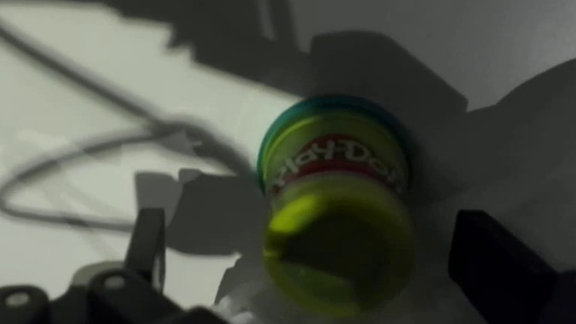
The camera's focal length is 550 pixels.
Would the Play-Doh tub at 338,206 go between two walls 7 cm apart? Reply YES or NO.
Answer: YES
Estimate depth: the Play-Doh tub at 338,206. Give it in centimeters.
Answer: 13.5 cm
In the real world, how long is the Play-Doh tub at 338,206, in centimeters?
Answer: 6.9 cm
